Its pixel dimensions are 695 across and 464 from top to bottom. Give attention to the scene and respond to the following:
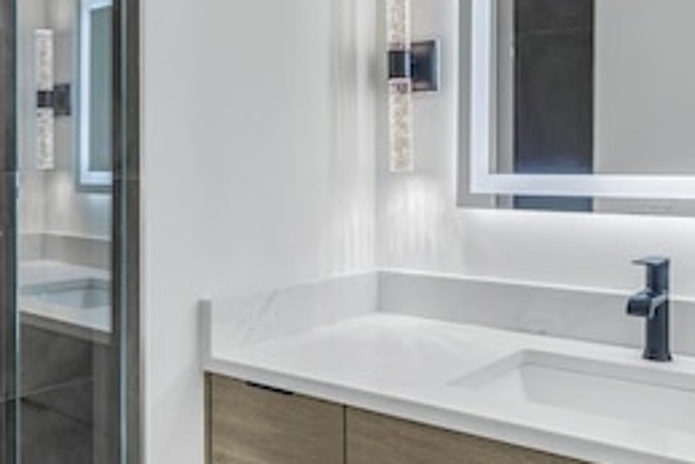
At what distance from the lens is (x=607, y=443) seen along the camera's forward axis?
106 centimetres

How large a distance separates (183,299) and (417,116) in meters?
0.81

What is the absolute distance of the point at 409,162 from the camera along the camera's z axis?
6.57 feet

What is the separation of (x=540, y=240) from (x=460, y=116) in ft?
1.19

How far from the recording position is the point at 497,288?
1836mm

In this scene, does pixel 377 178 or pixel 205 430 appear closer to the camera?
pixel 205 430

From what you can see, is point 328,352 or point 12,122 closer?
point 12,122

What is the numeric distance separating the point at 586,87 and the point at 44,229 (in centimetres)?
117

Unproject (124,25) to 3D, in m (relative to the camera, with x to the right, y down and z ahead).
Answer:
(-0.41, -0.38, 1.44)

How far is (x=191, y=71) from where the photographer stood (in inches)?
61.0

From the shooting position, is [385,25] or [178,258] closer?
[178,258]

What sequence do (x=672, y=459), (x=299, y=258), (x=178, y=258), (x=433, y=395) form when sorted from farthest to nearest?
(x=299, y=258)
(x=178, y=258)
(x=433, y=395)
(x=672, y=459)

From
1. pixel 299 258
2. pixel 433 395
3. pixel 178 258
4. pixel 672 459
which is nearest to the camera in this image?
pixel 672 459

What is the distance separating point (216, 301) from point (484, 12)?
94 centimetres

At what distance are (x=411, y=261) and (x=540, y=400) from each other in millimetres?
521

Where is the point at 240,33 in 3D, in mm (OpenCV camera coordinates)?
(-228, -415, 1665)

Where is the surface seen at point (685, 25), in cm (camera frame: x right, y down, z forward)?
(68, -41, 163)

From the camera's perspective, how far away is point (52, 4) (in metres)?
1.30

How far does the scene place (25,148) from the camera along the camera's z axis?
127cm

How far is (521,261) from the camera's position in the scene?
1.85 meters

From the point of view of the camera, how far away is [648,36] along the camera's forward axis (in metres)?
1.68

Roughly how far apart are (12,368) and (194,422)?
39 centimetres

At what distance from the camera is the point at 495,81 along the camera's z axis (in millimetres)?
1897
